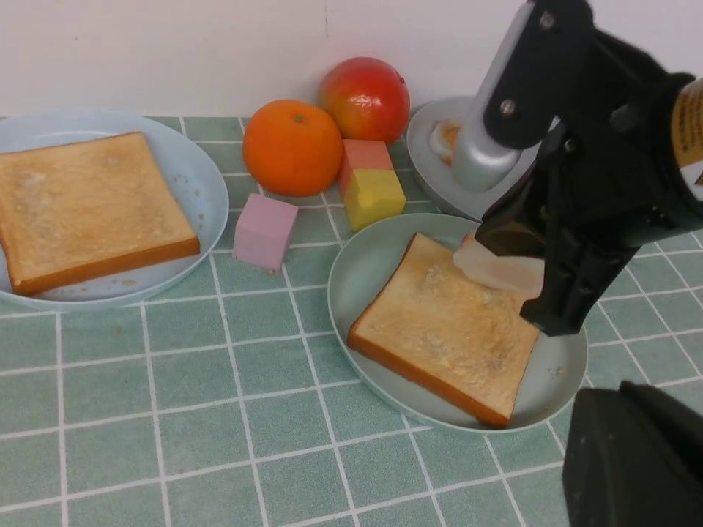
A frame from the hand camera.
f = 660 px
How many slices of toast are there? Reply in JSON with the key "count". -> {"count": 2}
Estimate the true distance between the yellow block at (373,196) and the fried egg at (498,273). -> Roughly 11.4 cm
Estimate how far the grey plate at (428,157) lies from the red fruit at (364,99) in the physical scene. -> Roughly 9.2 cm
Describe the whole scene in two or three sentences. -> A green surface with a white grid pattern sits against a pale wall. A pale plate with toast is on the left, another plate with toast is near the middle under a black gripper, and a third plate is partly hidden behind the gripper. Between them at the back are an orange, a reddish fruit and pink, yellow and coral blocks.
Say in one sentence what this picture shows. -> A black gripper reaches over a plate of toast on a green tiled surface, with other plates, fruit and small coloured blocks nearby.
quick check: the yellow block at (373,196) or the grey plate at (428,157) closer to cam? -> The yellow block
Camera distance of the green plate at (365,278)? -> Roughly 47.3 cm
